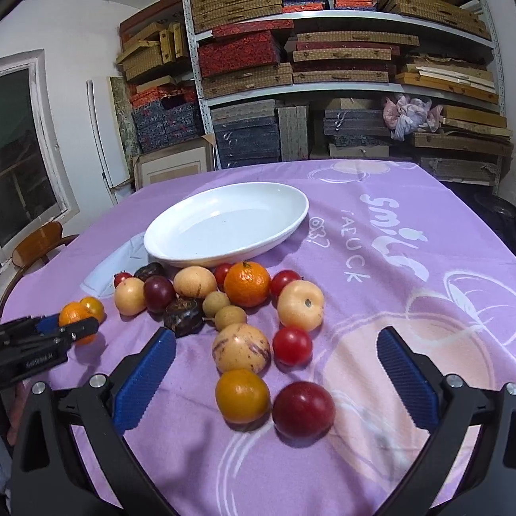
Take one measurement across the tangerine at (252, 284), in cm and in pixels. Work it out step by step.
True size ≈ 4.4 cm
Opposite edges: (224, 281), (269, 287)
Size in the image = sqrt((269 - 224)^2 + (287 - 281)^2) = 45 px
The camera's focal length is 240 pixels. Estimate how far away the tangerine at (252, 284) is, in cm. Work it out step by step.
Depth = focal length * true size / size in the image = 240 * 4.4 / 45 = 23.5 cm
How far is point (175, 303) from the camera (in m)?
0.233
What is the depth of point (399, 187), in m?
0.459
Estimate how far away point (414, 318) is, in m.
0.198
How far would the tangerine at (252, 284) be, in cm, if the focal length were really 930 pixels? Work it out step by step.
Depth = focal length * true size / size in the image = 930 * 4.4 / 45 = 90.9 cm
